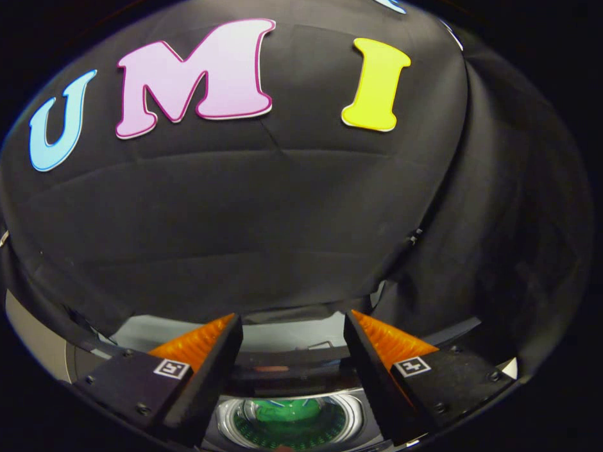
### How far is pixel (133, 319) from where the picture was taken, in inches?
36.6

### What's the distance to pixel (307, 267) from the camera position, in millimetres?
717

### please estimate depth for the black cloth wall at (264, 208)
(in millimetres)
520

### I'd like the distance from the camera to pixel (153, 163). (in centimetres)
36.4

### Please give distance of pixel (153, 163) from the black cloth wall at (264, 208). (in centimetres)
30.4

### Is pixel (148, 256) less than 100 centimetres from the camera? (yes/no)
Yes

